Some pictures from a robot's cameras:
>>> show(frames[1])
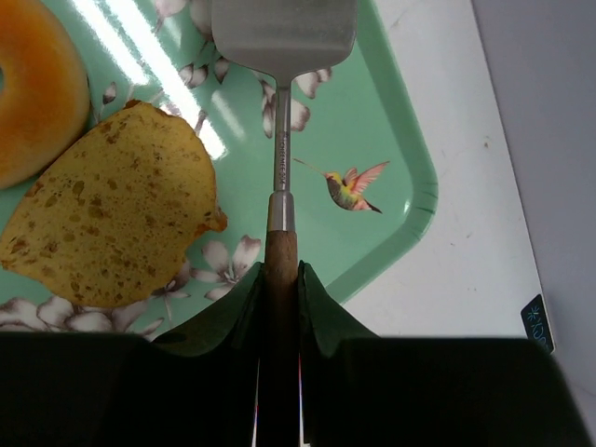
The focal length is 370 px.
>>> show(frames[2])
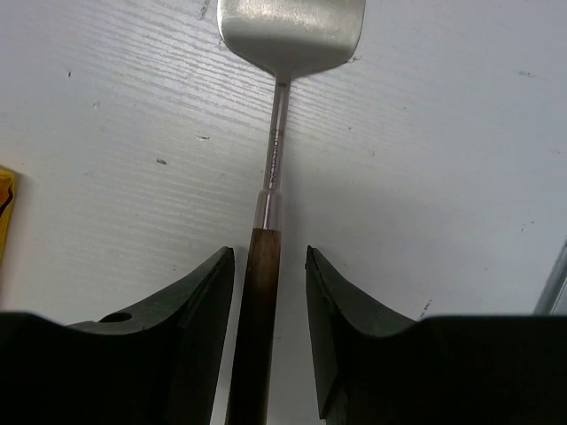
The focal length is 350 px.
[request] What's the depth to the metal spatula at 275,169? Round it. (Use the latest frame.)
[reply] 14 cm
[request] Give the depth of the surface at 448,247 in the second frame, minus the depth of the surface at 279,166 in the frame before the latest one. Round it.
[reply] 3 cm
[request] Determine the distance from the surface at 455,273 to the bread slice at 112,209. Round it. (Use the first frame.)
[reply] 29 cm
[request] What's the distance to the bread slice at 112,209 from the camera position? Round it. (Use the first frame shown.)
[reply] 18 cm
